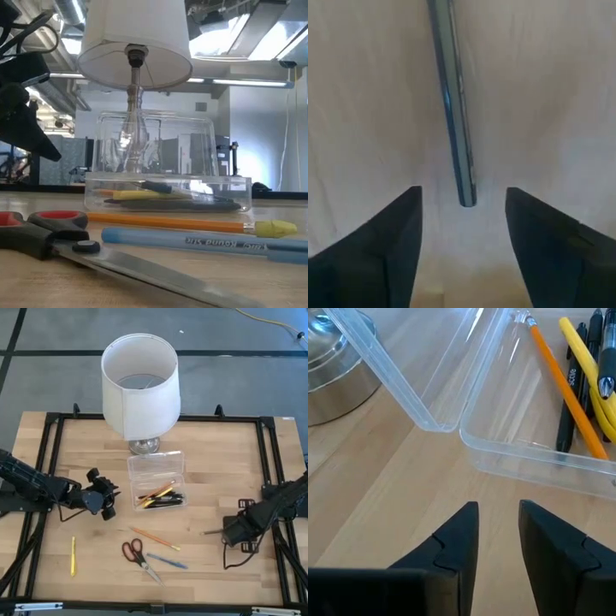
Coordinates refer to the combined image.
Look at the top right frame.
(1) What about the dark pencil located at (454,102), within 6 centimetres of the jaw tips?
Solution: yes
